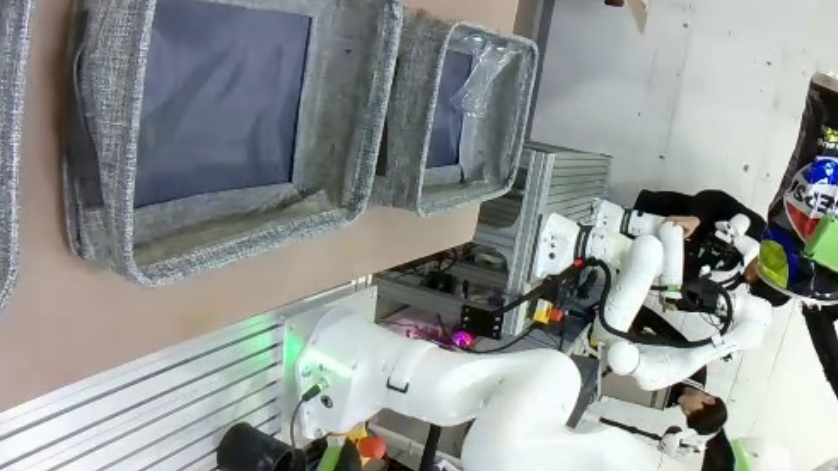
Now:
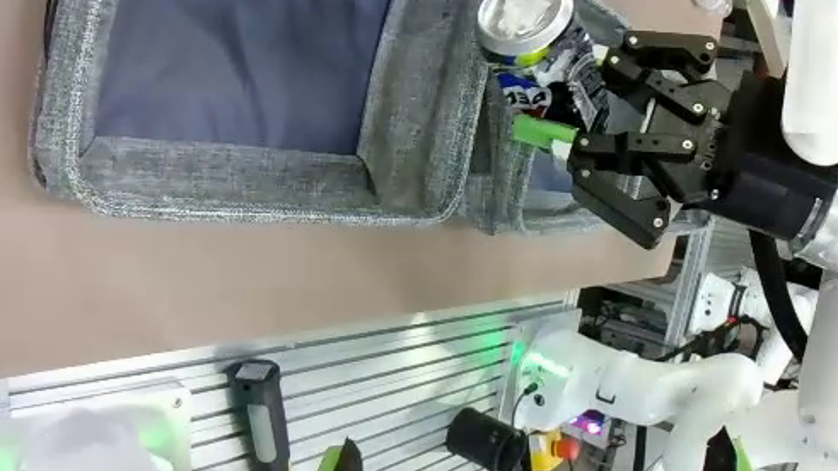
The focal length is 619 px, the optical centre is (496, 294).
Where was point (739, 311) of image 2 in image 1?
[586, 253]
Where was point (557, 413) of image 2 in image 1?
[346, 416]
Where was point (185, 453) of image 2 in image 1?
out of view
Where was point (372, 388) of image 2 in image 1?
[103, 432]
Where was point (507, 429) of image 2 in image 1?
[282, 445]
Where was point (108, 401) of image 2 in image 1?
out of view
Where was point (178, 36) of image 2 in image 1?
out of view
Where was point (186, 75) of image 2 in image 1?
out of view
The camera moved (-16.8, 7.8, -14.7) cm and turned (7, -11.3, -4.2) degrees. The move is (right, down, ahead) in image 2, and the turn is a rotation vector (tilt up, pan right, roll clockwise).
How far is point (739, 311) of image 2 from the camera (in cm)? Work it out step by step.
Same point in image 1: (586, 253)
Lens distortion: too large to triangulate
Depth by eye ≈ 200.1 cm
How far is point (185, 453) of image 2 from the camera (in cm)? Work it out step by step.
Same point in image 1: out of view, so can't triangulate
Depth by eye ≈ 54.2 cm
